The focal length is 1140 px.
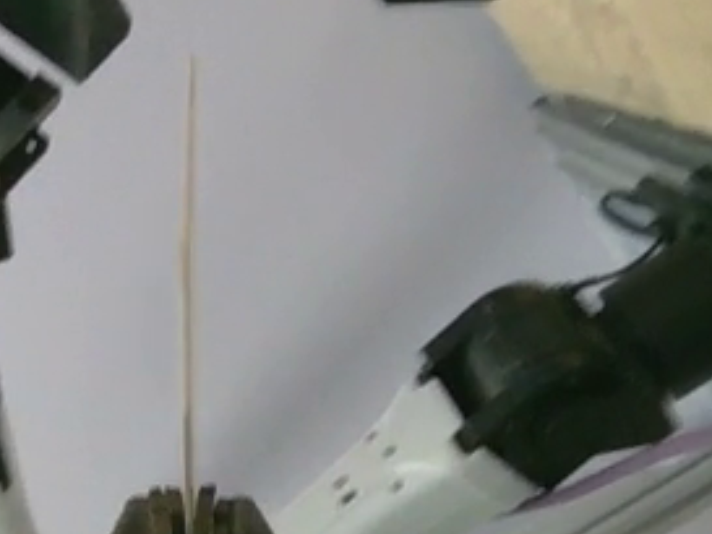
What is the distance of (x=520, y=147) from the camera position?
0.822 m

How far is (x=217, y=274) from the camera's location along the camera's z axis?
0.819 meters

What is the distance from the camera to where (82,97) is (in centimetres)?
76.8

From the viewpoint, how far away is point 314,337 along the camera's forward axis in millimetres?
841

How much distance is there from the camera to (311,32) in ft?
2.554

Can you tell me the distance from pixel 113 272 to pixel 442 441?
35.9 cm

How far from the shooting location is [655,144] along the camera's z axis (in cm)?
60.2

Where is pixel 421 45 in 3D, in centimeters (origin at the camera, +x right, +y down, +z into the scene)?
(4.2, -15.3, 79.1)

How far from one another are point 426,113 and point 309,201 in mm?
103

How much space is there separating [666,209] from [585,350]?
0.118 meters

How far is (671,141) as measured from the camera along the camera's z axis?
1.883 feet

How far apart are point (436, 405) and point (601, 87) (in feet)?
0.679

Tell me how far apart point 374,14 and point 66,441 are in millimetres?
385

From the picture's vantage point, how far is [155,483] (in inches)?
33.65

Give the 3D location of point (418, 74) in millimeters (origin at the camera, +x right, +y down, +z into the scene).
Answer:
(40, -134, 797)

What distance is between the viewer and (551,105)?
2.601ft

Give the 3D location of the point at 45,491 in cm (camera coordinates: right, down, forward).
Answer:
(-23.8, 17.1, 84.4)

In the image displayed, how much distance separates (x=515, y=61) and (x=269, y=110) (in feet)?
0.569
